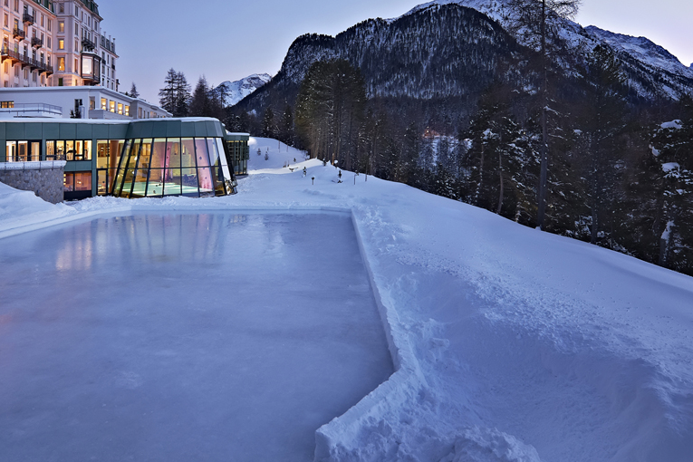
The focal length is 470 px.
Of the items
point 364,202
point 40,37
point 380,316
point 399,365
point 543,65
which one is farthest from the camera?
point 40,37

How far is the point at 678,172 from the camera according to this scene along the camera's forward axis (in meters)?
27.5

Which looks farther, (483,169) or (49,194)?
(483,169)

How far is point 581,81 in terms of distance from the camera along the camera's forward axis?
77.2 feet

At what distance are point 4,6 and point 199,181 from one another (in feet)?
96.8

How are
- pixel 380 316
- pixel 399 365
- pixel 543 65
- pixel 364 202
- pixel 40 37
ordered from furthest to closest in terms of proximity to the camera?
pixel 40 37
pixel 364 202
pixel 543 65
pixel 380 316
pixel 399 365

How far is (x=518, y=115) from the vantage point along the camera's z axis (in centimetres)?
4369

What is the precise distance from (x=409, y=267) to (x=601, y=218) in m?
23.1

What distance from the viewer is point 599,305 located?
8444mm

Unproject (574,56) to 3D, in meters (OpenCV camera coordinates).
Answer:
(9.12, -7.32, 20.86)

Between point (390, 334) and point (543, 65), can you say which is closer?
point (390, 334)

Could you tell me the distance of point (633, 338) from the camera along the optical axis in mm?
6782

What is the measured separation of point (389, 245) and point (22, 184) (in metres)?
19.5

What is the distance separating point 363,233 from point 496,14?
1156 centimetres

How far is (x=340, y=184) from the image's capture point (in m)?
32.6

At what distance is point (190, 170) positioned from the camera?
94.0 ft

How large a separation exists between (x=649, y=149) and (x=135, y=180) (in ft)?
102

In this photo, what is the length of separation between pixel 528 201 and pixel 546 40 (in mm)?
18374

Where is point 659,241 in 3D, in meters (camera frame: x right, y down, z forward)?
(16.54, 0.31, 29.48)

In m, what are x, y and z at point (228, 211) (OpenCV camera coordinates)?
(-6.39, -1.07, 24.22)

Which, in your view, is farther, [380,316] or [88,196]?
[88,196]

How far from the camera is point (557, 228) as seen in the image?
119ft

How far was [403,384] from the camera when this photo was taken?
20.1 feet
